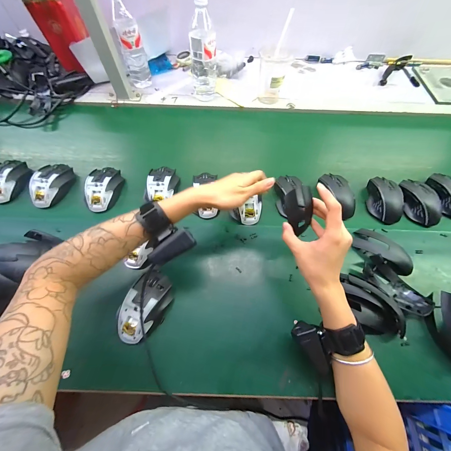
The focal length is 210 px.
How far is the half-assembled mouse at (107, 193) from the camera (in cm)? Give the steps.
Endpoints: (104, 167), (104, 212)
Actual size ≈ 10.2 cm
Apparent size = 212 - 167 = 45 px
Depth = focal length * actual size / apparent size = 210 * 10.2 / 45 = 47.6 cm
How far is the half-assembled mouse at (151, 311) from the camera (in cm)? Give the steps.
Endpoints: (161, 273), (125, 343)
Actual size ≈ 13.8 cm
Apparent size = sqrt((161 - 125)^2 + (343 - 273)^2) = 79 px
Depth = focal length * actual size / apparent size = 210 * 13.8 / 79 = 36.7 cm
